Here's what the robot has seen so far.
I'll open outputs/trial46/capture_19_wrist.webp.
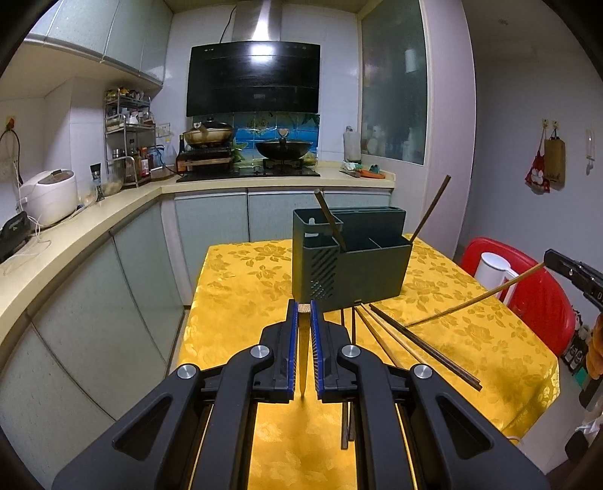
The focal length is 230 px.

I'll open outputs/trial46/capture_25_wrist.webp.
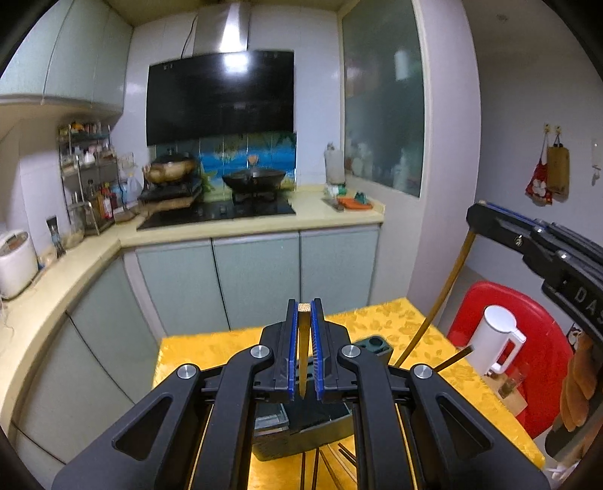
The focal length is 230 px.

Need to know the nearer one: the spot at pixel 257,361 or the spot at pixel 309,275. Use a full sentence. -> Comparing the spot at pixel 257,361 with the spot at pixel 309,275, the nearer to the camera is the spot at pixel 257,361.
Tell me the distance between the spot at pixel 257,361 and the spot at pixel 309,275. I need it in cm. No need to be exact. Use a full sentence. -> The spot at pixel 257,361 and the spot at pixel 309,275 are 99 cm apart.
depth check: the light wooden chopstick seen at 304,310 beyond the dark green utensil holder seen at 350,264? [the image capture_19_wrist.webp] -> no
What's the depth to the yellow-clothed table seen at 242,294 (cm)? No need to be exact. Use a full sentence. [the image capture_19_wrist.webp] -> The depth of the yellow-clothed table seen at 242,294 is 43 cm.
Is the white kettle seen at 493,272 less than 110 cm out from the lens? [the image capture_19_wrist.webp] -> yes
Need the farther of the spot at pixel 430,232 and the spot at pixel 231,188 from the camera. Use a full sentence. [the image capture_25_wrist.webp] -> Ranking the spot at pixel 430,232 and the spot at pixel 231,188 by depth, the farther comes out as the spot at pixel 231,188.
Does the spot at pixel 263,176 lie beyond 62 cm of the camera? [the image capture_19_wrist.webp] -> yes
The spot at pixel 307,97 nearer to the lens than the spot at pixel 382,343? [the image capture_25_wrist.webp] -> no
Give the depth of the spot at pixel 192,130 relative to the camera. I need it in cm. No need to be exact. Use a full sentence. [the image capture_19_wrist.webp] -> The depth of the spot at pixel 192,130 is 102 cm.
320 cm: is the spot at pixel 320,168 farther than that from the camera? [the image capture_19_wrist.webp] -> no
